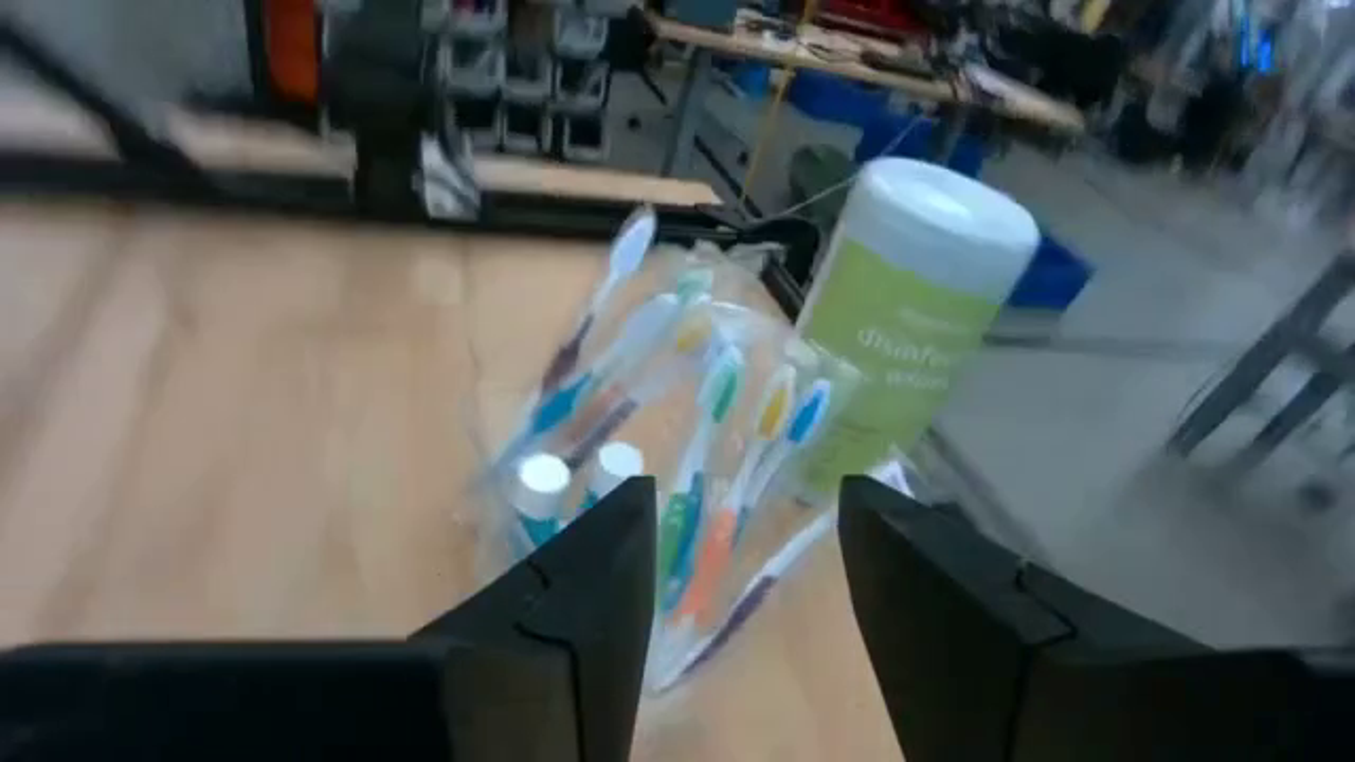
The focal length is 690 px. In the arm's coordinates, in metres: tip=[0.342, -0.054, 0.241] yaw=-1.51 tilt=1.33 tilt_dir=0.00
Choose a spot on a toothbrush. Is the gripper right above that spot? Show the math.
Toothbrush: at (773, 411)
Spot straight below the gripper: below the picture
Offset right in the picture ≈ 0.051 m
Offset up in the picture ≈ 0.154 m
Picture right, in the arm's axes = (cos(yaw), sin(yaw)) = (cos(-1.51), sin(-1.51)) = (0.061, -0.998)
Picture up, in the arm's axes = (-sin(yaw), cos(yaw)) = (0.998, 0.061)
Move = offset right × picture right + offset up × picture up = 0.051 × (0.061, -0.998) + 0.154 × (0.998, 0.061) = (0.157, -0.042) m
Target = tip + move = (0.342, -0.054) + (0.157, -0.042) = (0.499, -0.096) m
Length of the move = √(0.157² + (-0.042)²) = 0.163 m
Lined up (within 0.02 m)? 0.163 ≥ 0.02, so no
